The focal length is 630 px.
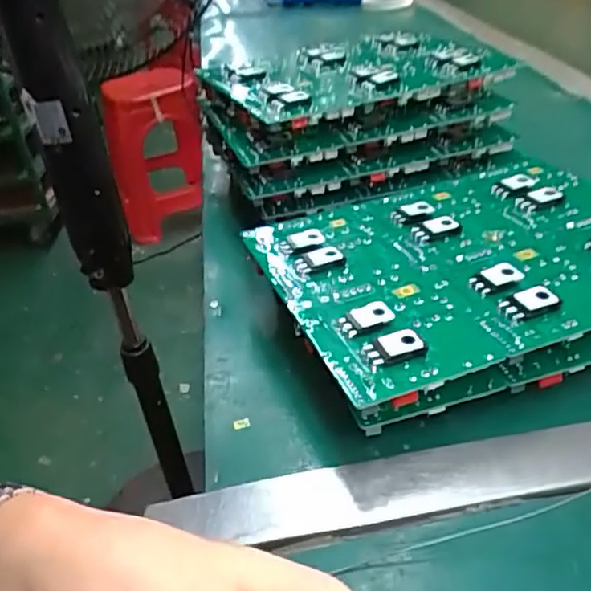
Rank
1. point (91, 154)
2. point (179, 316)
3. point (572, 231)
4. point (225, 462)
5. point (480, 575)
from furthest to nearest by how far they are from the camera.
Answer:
point (179, 316), point (91, 154), point (572, 231), point (225, 462), point (480, 575)

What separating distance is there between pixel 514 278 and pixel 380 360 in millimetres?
90

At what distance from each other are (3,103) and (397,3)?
1.461 metres

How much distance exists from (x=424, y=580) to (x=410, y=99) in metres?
0.339

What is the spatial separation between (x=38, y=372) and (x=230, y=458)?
5.307 feet

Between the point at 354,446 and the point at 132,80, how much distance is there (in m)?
2.426

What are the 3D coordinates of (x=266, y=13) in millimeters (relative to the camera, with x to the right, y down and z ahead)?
(-58, -576, 1290)

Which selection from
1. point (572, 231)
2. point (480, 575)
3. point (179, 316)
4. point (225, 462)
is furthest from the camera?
point (179, 316)

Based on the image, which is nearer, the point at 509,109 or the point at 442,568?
the point at 442,568

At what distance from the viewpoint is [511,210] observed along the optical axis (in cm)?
38.1

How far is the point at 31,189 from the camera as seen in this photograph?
2.232m

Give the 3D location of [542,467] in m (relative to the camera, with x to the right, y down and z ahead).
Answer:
(0.106, 0.074, 0.273)

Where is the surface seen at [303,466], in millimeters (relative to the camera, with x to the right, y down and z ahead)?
(4, 79, 292)

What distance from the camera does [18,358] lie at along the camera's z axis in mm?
1796

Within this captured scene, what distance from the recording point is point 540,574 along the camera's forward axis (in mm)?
242

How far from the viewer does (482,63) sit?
1.599 feet

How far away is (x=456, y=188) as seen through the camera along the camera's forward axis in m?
0.418

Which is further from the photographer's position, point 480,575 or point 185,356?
point 185,356

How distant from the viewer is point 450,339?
0.289 m

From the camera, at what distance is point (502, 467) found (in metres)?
0.276

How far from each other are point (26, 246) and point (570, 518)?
2.231m

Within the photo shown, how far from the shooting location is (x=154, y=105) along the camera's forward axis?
2030mm

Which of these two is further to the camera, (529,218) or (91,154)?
(91,154)
